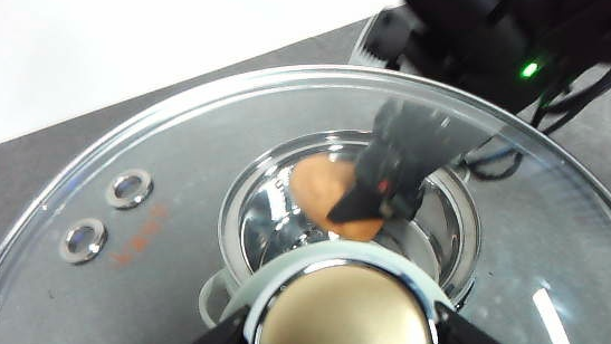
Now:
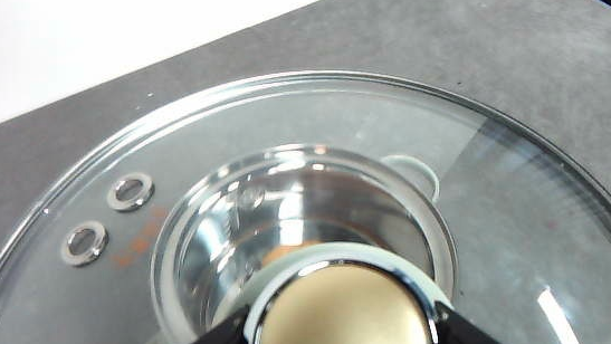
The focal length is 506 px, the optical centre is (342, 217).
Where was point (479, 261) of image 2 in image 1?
[510, 248]
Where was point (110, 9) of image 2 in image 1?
[194, 15]
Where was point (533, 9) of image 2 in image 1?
hidden
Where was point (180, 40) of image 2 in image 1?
[251, 46]
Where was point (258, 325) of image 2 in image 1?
moved
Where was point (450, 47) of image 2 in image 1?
hidden
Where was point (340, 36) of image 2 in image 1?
hidden
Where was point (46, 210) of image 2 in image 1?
moved
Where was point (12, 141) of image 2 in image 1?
[105, 125]
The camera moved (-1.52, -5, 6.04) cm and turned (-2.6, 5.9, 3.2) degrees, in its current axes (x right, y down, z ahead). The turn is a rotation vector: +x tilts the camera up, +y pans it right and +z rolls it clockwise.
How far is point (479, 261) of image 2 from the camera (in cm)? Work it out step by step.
Match in image 1: (510, 248)
Lens distortion: small
Corrected for the turn = (510, 248) rotated by (2.6, -5.9, -3.2) degrees = (454, 217)
Parallax in y = 217 - 261 = -44 px
Pixels from centre = 217 - 217 = 0 px
Depth = (focal length * move down - pixels from centre * move ahead) / parallax = (506 * (-5) - 0 * 6.04) / (-44) = (-2530 - 0) / (-44) = -2530 / (-44) = 57.5 cm
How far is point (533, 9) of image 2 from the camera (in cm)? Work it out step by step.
Match in image 1: hidden, so can't triangulate
Depth by eye ≈ 91.1 cm
